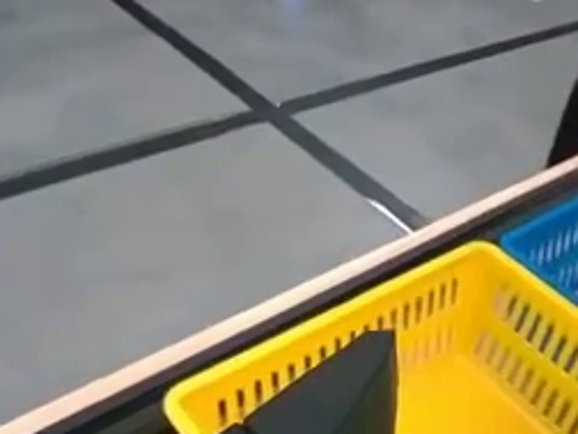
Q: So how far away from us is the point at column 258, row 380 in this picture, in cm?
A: approximately 26.6 cm
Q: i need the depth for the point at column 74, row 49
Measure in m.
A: approximately 2.472 m
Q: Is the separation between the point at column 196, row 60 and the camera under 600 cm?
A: yes
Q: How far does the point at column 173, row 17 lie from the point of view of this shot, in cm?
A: approximately 273.1 cm
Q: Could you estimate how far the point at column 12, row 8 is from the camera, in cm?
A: approximately 268.2 cm
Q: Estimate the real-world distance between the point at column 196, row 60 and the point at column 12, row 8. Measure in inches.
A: approximately 25.5 in
